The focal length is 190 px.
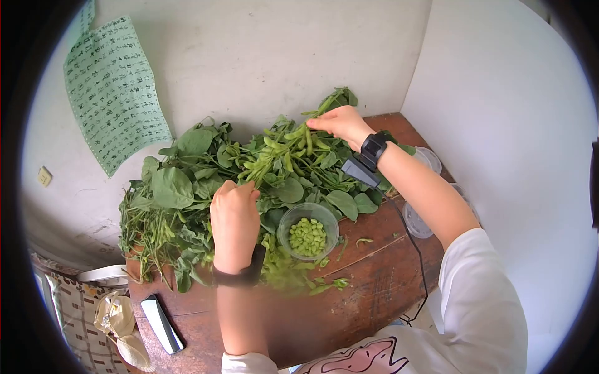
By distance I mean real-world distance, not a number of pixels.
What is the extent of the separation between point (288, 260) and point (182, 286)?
268 millimetres

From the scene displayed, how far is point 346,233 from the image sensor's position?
42.8cm

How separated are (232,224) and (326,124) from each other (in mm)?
242

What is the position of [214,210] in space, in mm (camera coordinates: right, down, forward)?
(-139, 34, 245)

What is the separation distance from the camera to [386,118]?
657 mm

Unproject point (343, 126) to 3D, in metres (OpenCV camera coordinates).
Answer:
(0.054, -0.104, 0.320)

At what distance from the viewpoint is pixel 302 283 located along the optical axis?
1.182 ft

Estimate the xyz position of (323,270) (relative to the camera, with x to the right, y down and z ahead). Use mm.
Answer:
(23, 182, 386)

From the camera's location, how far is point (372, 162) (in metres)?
0.313

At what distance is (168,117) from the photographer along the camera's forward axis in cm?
36.0

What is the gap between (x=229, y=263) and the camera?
0.222 m

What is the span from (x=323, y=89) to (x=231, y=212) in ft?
1.408

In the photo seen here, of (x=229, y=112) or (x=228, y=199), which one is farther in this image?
(x=229, y=112)

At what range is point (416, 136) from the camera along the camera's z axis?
0.635m

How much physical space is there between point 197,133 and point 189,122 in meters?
0.082

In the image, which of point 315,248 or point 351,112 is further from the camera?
point 315,248

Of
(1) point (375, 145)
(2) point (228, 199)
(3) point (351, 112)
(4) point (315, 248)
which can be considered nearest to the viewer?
(2) point (228, 199)

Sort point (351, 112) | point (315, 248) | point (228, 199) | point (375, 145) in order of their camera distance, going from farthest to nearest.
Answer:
point (315, 248), point (351, 112), point (375, 145), point (228, 199)

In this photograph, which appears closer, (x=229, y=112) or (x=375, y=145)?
(x=375, y=145)

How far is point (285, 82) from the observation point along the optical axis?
0.431m

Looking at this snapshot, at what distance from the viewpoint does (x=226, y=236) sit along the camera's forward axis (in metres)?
0.230

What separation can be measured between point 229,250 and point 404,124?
28.26 inches

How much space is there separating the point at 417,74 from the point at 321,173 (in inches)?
22.23
